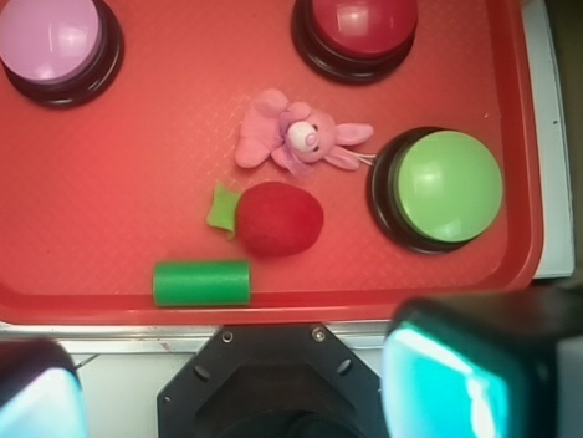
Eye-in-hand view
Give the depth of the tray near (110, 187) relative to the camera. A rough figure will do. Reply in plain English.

Measured from the camera, the tray near (110, 187) is 27 cm away.

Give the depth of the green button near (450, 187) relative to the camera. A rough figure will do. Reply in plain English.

Measured from the camera, the green button near (450, 187) is 27 cm away.

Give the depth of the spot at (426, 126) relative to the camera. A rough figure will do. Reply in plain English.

Measured from the camera, the spot at (426, 126) is 30 cm away.

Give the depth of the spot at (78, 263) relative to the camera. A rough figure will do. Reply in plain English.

Measured from the camera, the spot at (78, 263) is 26 cm away.

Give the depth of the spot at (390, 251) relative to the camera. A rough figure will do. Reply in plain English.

Measured from the camera, the spot at (390, 251) is 29 cm away.

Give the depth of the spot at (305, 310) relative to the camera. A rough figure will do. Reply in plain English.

Measured from the camera, the spot at (305, 310) is 27 cm away.

